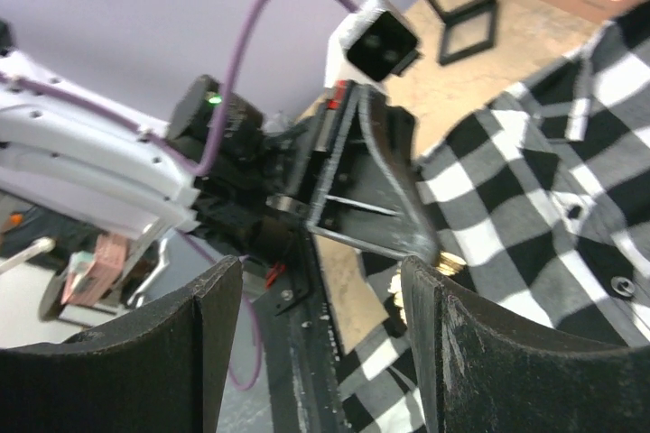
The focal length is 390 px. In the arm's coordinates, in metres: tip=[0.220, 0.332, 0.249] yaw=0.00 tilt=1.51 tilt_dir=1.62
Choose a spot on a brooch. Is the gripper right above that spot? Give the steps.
Brooch: pixel (450, 263)
Going straight down, the gripper lands at: (535, 369)
Offset right in the picture ≈ 0.018 m, after correcting for the viewing angle (in raw pixels, the point is left of the landing spot)
Offset up in the picture ≈ 0.022 m
Picture right, in the arm's axes = (cos(yaw), sin(yaw)) = (cos(0.00), sin(0.00)) = (1.000, 0.000)
Picture up, in the arm's axes = (-sin(yaw), cos(yaw)) = (0.000, 1.000)
Move = offset right × picture right + offset up × picture up = 0.018 × (1.000, 0.000) + 0.022 × (0.000, 1.000) = (0.018, 0.022) m
New position = tip + move = (0.220, 0.332) + (0.018, 0.022) = (0.238, 0.354) m
Distance to move = √(0.018² + 0.022²) = 0.028 m
Lined up (within 0.02 m)? 0.028 ≥ 0.02, so no
